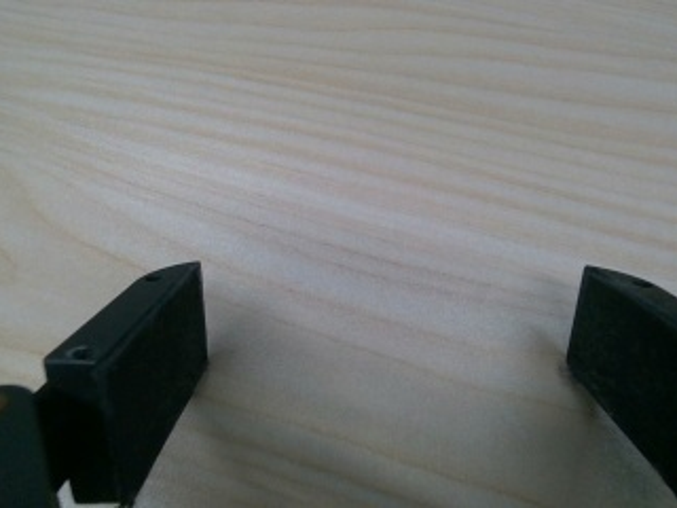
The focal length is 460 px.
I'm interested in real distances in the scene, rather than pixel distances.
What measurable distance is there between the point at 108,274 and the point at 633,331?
0.111m

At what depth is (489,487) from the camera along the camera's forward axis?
89mm

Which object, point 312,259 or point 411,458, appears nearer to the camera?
point 411,458

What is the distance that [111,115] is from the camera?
0.454ft

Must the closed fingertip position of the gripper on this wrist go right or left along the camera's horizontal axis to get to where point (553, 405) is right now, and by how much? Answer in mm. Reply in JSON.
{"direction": "right", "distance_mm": 36}

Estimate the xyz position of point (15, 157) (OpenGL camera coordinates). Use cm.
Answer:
(-9.2, 2.7, -13.1)

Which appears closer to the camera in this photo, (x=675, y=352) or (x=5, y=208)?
(x=675, y=352)

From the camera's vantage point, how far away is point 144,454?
6.8cm

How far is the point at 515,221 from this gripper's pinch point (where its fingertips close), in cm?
4.0

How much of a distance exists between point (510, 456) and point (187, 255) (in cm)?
8.6

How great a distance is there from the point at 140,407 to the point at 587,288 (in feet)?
0.249

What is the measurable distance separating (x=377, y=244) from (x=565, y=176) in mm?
57

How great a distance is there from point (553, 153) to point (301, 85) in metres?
0.078

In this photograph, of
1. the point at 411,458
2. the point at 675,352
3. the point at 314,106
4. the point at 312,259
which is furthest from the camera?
the point at 314,106

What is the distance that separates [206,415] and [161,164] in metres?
0.071

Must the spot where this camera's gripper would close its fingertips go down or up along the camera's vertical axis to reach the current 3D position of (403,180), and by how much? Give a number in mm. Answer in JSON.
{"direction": "up", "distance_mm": 27}

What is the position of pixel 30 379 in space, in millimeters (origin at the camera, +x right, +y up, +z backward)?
(-67, -27, -100)

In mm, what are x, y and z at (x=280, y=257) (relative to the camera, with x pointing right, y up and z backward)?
(-14, -1, -115)

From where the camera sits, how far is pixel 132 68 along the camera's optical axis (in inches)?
5.84

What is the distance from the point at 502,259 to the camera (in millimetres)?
114

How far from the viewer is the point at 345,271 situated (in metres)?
0.113

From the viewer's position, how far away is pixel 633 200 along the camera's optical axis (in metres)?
0.122

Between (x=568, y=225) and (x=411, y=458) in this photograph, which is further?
(x=568, y=225)

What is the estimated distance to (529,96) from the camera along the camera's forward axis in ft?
0.464

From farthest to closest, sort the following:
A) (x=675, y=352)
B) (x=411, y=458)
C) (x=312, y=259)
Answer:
1. (x=312, y=259)
2. (x=411, y=458)
3. (x=675, y=352)

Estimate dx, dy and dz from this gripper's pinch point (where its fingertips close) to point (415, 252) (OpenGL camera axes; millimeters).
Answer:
(10, 7, -3)

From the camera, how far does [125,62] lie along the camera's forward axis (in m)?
0.150
